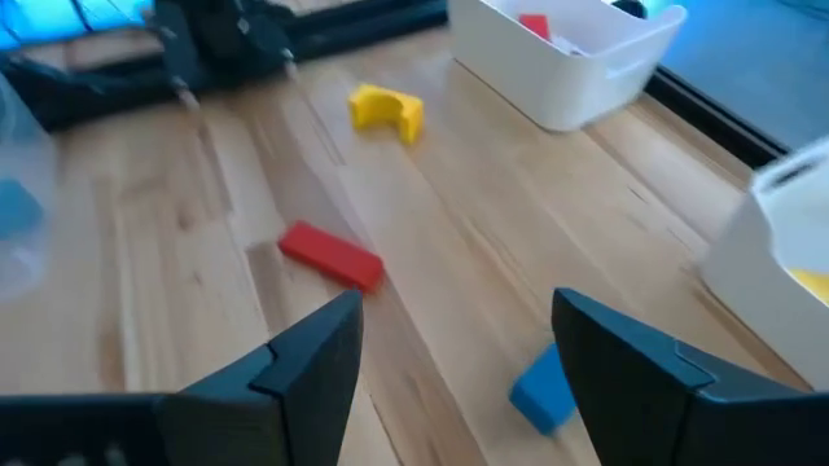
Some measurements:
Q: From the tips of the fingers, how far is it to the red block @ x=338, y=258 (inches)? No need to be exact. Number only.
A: 8
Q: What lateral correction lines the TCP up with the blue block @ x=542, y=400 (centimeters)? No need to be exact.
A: right by 5
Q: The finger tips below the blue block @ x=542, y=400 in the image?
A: no
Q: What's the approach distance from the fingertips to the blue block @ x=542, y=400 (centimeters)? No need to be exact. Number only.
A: 8
